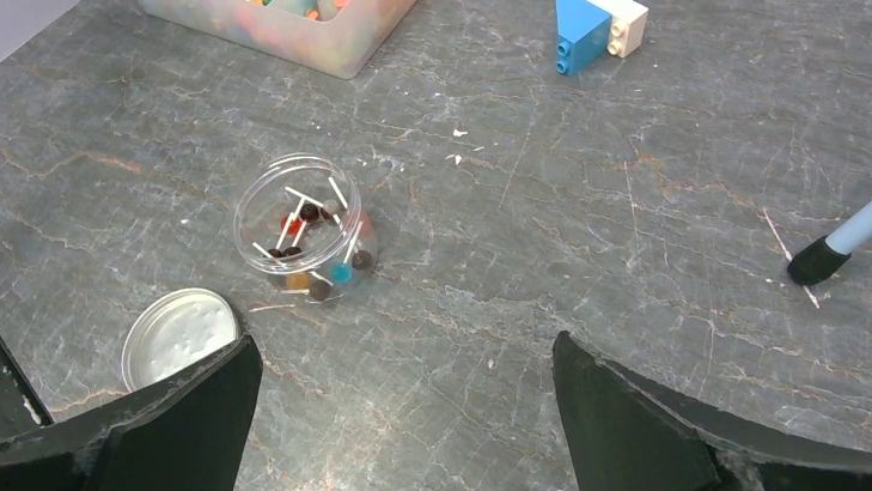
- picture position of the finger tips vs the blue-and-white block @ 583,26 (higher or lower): lower
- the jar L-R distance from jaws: 7 centimeters left
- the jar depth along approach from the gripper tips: 19 centimeters
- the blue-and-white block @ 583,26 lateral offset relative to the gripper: 13 centimeters right
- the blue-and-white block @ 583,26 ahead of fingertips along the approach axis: 30 centimeters
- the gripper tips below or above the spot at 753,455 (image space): above
